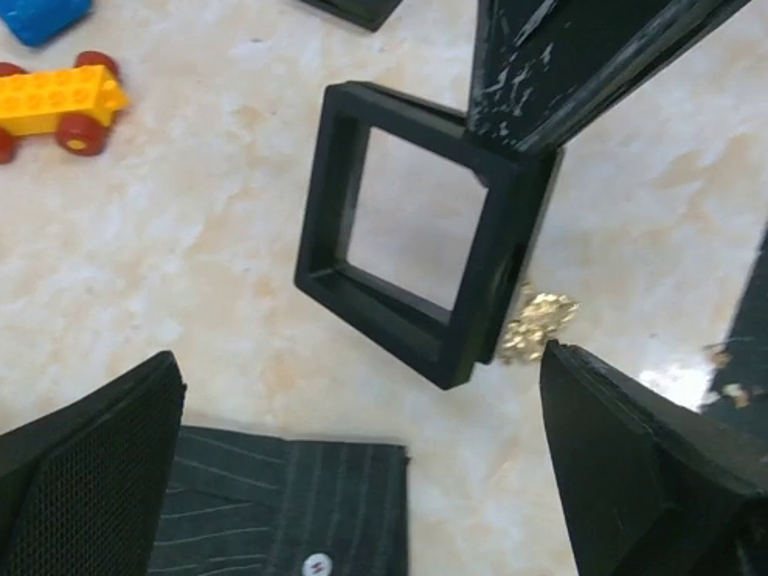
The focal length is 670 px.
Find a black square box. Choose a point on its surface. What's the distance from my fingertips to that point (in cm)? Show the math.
Where the fingertips would meet: pixel (369, 364), depth ≈ 14.9 cm
Black square box: pixel (438, 339), depth ≈ 19.6 cm
Ahead = object depth − fingertip depth = 19.6 − 14.9 = 4.7 cm
Right of the fingertips ≈ 2.0 cm
Down from the fingertips ≈ -0.1 cm
Straight-line distance = √(ahead² + right² + down²) = √(4.7² + 2.0² + (-0.1)²) = 5.1 cm
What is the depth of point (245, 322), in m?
0.34
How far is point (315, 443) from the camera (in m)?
0.30
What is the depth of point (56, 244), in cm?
38.9
